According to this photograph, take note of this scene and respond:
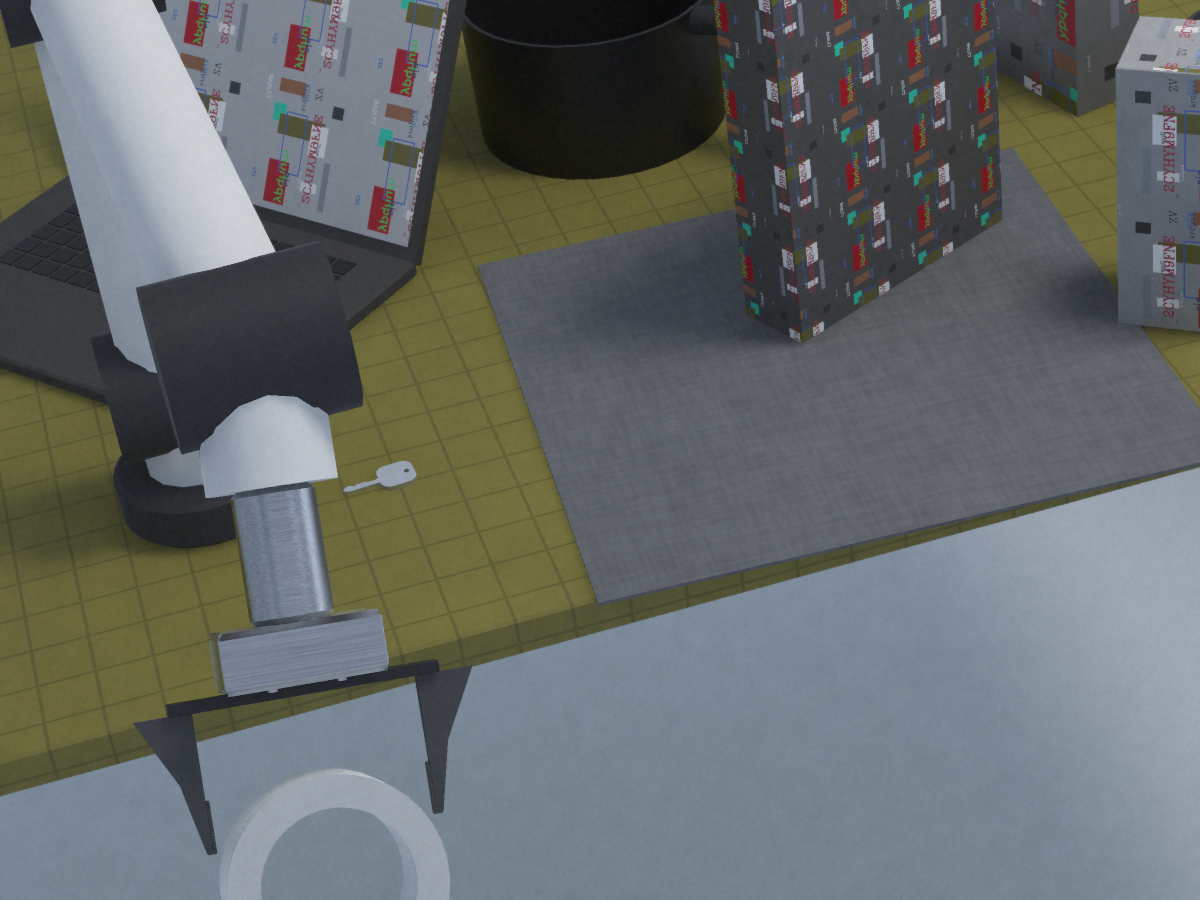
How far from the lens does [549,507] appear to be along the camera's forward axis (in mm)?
1783

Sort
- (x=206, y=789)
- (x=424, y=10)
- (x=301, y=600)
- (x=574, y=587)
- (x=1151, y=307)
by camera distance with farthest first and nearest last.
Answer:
(x=206, y=789), (x=424, y=10), (x=1151, y=307), (x=574, y=587), (x=301, y=600)

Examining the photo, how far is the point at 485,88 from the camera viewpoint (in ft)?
6.936

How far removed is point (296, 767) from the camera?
2.951m

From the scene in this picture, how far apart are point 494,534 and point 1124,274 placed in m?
0.455

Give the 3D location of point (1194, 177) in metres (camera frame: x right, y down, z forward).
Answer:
(0.381, -0.175, 1.781)

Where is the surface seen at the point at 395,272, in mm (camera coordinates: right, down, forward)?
(-148, -129, 2013)

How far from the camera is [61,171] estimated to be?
221.9 centimetres

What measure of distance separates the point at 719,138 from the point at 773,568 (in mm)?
516

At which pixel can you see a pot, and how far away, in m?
[593, 85], 2.060 m

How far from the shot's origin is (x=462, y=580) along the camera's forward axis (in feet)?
5.684

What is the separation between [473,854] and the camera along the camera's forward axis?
2.813m

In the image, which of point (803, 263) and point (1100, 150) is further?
point (1100, 150)

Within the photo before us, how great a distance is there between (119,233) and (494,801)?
130.5 cm

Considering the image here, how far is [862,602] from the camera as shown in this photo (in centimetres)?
306.0

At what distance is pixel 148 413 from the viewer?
1.738 meters

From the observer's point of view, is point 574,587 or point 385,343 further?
point 385,343

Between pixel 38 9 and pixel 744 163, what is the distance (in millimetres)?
506
